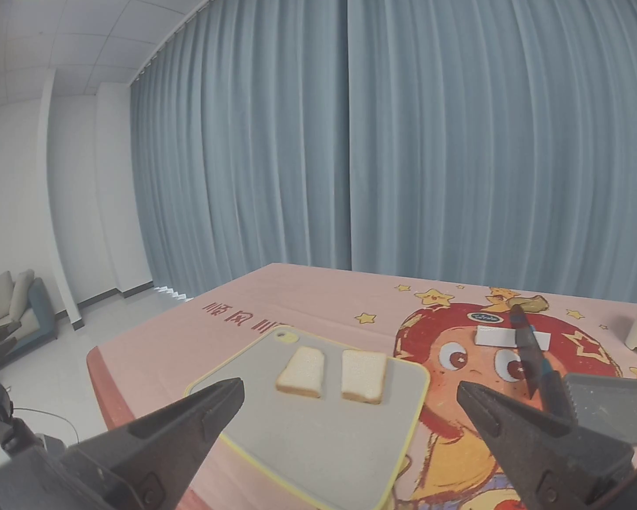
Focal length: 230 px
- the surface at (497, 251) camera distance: 79.6 centimetres
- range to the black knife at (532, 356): 16.9 centimetres
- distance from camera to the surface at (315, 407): 21.4 centimetres
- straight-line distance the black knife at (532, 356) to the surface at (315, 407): 25.1 centimetres
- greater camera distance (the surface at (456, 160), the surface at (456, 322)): The surface at (456, 160)
